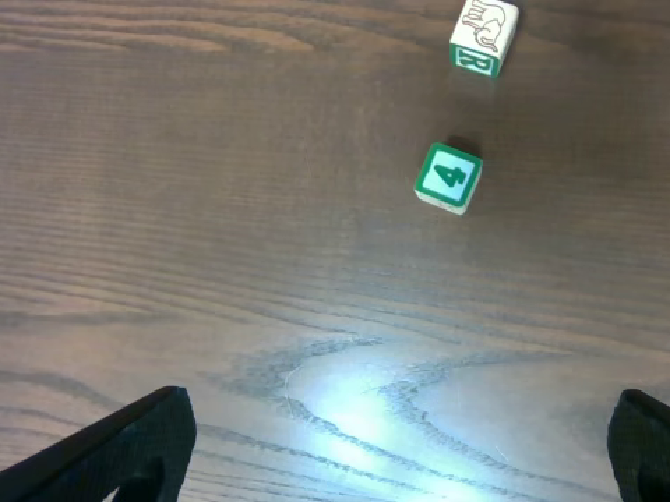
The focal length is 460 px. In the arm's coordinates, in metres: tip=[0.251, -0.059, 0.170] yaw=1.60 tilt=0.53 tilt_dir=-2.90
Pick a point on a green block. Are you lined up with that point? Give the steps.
Green block: pixel (466, 57)
Spot straight below the gripper: (432, 325)
Offset right in the picture ≈ 0.021 m
Offset up in the picture ≈ 0.156 m
Picture right, in the arm's axes = (cos(yaw), sin(yaw)) = (cos(1.60), sin(1.60)) = (-0.029, 1.000)
Picture up, in the arm's axes = (-sin(yaw), cos(yaw)) = (-1.000, -0.029)
Move = offset right · picture right + offset up · picture up = 0.021 · (-0.029, 1.000) + 0.156 · (-1.000, -0.029) = (-0.157, 0.016) m
Goal = tip + move = (0.251, -0.059) + (-0.157, 0.016) = (0.094, -0.043) m
Distance to move = √((-0.157)² + 0.016²) = 0.158 m
Lined up (within 0.02 m)? 0.158 ≥ 0.02, so no
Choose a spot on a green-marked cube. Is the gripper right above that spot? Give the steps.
Green-marked cube: pixel (451, 169)
Spot straight below the gripper: (432, 325)
Offset right in the picture ≈ 0.012 m
Offset up in the picture ≈ 0.088 m
Picture right, in the arm's axes = (cos(yaw), sin(yaw)) = (cos(1.60), sin(1.60)) = (-0.029, 1.000)
Picture up, in the arm's axes = (-sin(yaw), cos(yaw)) = (-1.000, -0.029)
Move = offset right · picture right + offset up · picture up = 0.012 · (-0.029, 1.000) + 0.088 · (-1.000, -0.029) = (-0.088, 0.009) m
Goal = tip + move = (0.251, -0.059) + (-0.088, 0.009) = (0.163, -0.050) m
Distance to move = √((-0.088)² + 0.009²) = 0.088 m
Lined up (within 0.02 m)? 0.088 ≥ 0.02, so no
